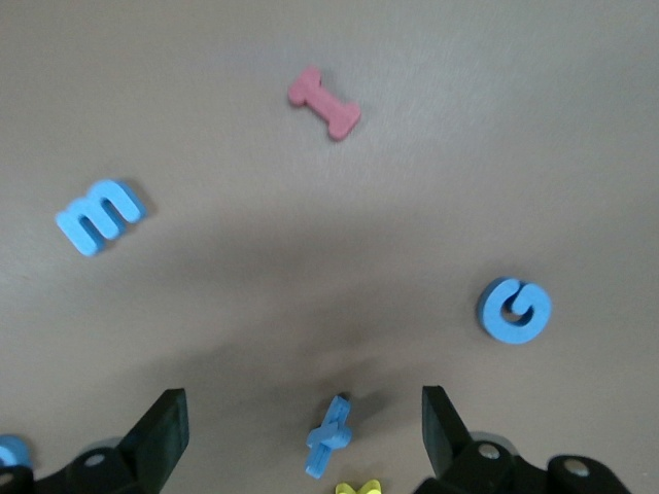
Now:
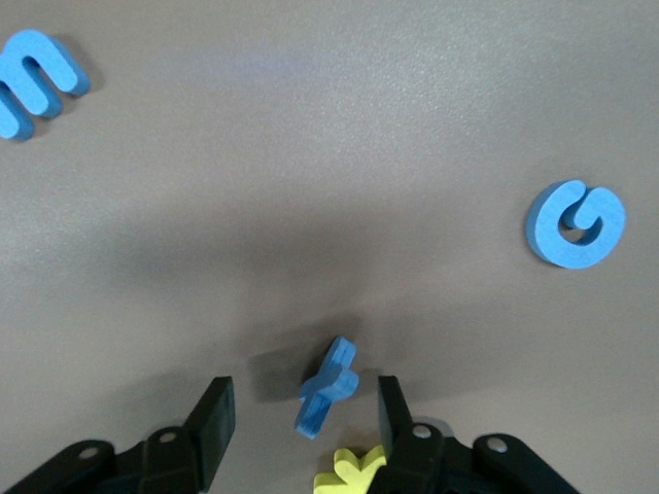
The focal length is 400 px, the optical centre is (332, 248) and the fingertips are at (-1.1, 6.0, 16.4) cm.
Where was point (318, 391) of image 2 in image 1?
[321, 441]
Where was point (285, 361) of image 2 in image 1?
[296, 415]
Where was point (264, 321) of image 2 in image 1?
[279, 385]
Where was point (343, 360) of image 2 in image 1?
[340, 416]
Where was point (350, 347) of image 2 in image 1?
[346, 405]
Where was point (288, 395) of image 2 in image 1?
[299, 443]
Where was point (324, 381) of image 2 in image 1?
[326, 432]
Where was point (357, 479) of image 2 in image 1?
out of view
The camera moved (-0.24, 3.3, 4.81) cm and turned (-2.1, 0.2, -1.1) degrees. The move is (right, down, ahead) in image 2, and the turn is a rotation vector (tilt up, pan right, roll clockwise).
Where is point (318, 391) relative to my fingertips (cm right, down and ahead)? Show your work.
Match in image 1: (321, 441)
Lens distortion: small
Corrected for the turn = (321, 441) rotated by (2.1, -0.2, 1.1) degrees = (316, 423)
Disparity in y = 423 - 391 = 32 px
Pixels from centre = 423 - 248 = 175 px
Depth = (focal length × move down - pixels from centre × move ahead) / disparity = (400 × 3.3 - 175 × 4.81) / 32 = (1320 - 841.75) / 32 = 478.25 / 32 = 14.9 cm
Right of the camera = (x - centre x) × depth / focal length = (318 - 332) × 14.9 / 400 = -0.5 cm
Down from the camera = (y - centre y) × depth / focal length = (391 - 248) × 14.9 / 400 = 5.3 cm
Offset = (right, down, depth) - fingertips = (-0.5, 5.3, 14.9) - (-1.1, 6.0, 16.4) = (0.6, -0.7, -1.5) cm
Is that point where the fingertips would close? yes
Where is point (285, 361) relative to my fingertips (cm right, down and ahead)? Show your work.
Match in image 1: (296, 415)
Lens distortion: small
Corrected for the turn = (296, 415) rotated by (2.1, -0.2, 1.1) degrees = (292, 397)
Disparity in y = 397 - 361 = 36 px
Pixels from centre = 397 - 248 = 149 px
Depth = (focal length × move down - pixels from centre × move ahead) / disparity = (400 × 3.3 - 149 × 4.81) / 36 = (1320 - 716.69) / 36 = 603.31 / 36 = 16.8 cm
Right of the camera = (x - centre x) × depth / focal length = (285 - 332) × 16.8 / 400 = -2.0 cm
Down from the camera = (y - centre y) × depth / focal length = (361 - 248) × 16.8 / 400 = 4.7 cm
Offset = (right, down, depth) - fingertips = (-2.0, 4.7, 16.8) - (-1.1, 6.0, 16.4) = (-0.9, -1.3, 0.4) cm
Is that point where the fingertips would close? maybe
